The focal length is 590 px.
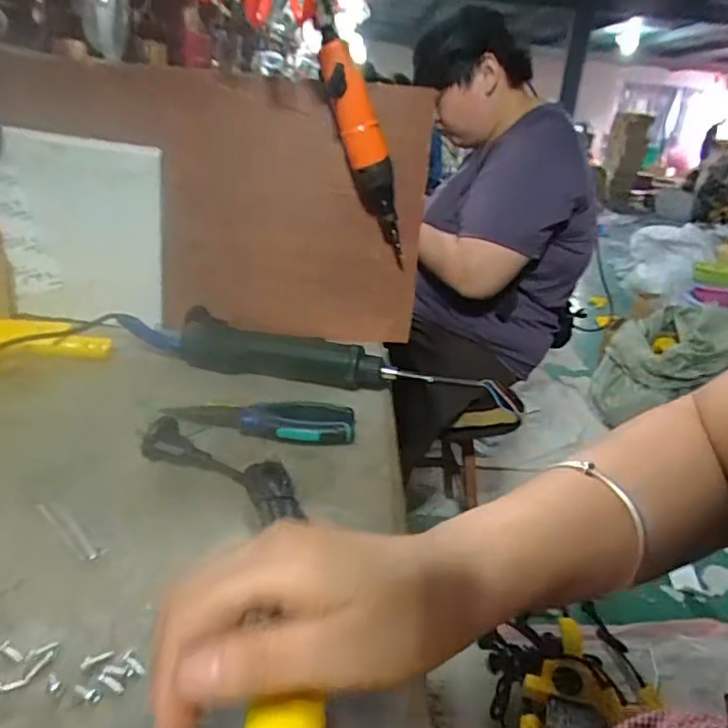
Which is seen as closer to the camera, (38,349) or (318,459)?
(318,459)

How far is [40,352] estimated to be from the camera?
56.2 centimetres

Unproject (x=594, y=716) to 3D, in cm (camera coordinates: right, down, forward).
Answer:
(38.9, 59.4, 98.7)

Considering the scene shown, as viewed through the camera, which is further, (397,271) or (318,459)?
(397,271)

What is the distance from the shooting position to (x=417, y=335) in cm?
113.9

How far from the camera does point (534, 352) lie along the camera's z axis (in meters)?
1.224

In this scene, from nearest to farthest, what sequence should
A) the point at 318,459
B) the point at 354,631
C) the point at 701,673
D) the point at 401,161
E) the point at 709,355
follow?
the point at 354,631 < the point at 318,459 < the point at 401,161 < the point at 701,673 < the point at 709,355

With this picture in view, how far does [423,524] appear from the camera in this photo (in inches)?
66.82

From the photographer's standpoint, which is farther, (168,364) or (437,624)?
(168,364)

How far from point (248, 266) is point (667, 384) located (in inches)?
73.12

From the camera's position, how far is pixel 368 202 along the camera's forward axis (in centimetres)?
62.6

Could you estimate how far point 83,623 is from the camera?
0.996 feet

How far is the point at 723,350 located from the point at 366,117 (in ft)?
6.286

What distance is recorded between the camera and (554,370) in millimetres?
2848

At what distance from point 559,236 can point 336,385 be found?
0.712 m

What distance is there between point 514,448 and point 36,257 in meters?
1.698

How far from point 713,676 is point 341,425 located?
1.265 meters

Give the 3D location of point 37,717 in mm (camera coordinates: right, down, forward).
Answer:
(-144, 156, 258)

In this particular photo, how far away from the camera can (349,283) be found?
70.3 cm

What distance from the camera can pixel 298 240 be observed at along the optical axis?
0.683 meters

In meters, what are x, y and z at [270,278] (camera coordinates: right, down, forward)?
(-0.108, -0.100, 0.680)

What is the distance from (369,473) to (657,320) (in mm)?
2385

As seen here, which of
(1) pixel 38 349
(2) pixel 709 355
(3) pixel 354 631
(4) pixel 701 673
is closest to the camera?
(3) pixel 354 631
